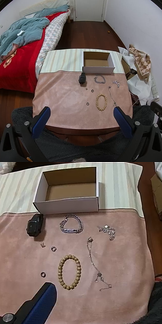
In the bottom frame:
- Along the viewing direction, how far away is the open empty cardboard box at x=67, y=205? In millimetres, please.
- ~424 millimetres
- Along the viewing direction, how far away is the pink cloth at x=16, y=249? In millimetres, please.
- ~449 millimetres
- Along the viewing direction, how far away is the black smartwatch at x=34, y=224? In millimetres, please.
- ~414 millimetres
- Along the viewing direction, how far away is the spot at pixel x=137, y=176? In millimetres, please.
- ~531 millimetres
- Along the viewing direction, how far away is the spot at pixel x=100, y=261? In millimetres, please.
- ~400 millimetres
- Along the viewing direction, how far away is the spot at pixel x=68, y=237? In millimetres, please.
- ~437 millimetres
